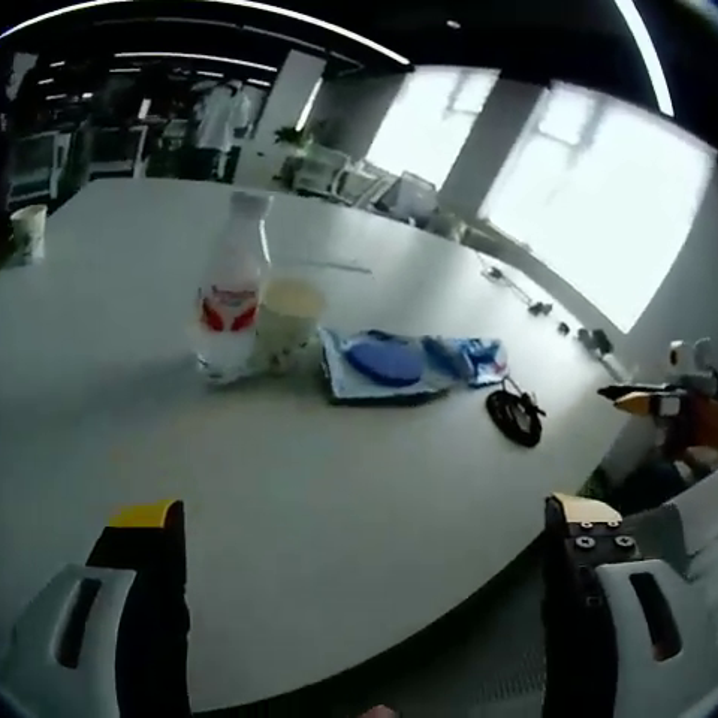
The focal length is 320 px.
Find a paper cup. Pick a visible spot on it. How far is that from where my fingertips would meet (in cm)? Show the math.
Where the fingertips would meet: at (349, 491), depth ~ 12.4 cm
Paper cup: at (292, 305), depth ~ 30.2 cm
Forward = object depth - fingertip depth = 30.2 - 12.4 = 17.8 cm
Right of the fingertips ~ -5.9 cm
Down from the fingertips ~ -11.2 cm
Total distance = sqrt(forward**2 + right**2 + down**2) = sqrt(17.8**2 + (-5.9)**2 + (-11.2)**2) = 21.8 cm
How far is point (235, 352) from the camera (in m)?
0.27
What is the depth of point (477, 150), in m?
2.53
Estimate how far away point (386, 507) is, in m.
0.26
